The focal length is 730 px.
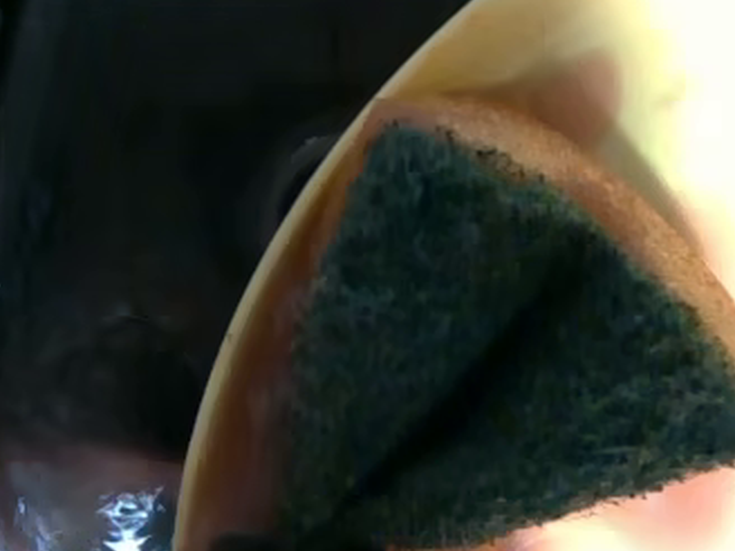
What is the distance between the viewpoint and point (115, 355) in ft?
0.334

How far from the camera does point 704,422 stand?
0.094m

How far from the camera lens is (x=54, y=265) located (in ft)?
0.327

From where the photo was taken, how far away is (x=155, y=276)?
10.1 cm

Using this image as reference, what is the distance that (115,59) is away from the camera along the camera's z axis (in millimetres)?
97

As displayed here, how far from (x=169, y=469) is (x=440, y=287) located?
0.048m

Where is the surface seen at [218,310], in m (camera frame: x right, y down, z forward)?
(-0.021, 0.005, 0.102)

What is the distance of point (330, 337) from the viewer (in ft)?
0.286

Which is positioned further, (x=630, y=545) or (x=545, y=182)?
(x=630, y=545)

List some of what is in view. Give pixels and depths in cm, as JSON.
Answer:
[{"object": "sponge", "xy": [516, 370], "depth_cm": 9.2}]

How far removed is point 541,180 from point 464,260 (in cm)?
1.3

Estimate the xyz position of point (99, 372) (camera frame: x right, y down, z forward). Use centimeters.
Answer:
(-3.9, 1.4, 10.2)

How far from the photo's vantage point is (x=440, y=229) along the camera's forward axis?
86 mm

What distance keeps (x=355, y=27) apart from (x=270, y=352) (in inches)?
1.77

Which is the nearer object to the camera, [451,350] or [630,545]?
[451,350]

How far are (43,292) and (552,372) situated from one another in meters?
0.070

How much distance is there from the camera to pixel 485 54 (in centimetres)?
9.9
